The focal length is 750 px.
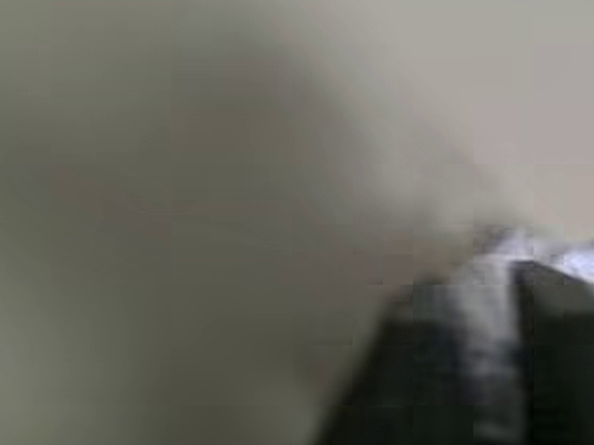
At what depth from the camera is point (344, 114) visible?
0.429 feet

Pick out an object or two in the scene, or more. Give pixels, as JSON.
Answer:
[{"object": "crumpled white scrap", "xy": [587, 276]}]

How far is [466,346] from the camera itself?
0.081 m

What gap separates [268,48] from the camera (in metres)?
0.129

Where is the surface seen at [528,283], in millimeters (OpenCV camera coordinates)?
(26, 7, 81)

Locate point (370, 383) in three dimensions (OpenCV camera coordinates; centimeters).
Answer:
(0.7, 1.5, 7.1)

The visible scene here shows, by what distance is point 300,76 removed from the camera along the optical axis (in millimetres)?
129

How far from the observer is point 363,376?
0.072m

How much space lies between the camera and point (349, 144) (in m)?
0.128

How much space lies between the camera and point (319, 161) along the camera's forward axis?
0.124 m

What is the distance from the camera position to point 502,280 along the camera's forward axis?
8.9 centimetres
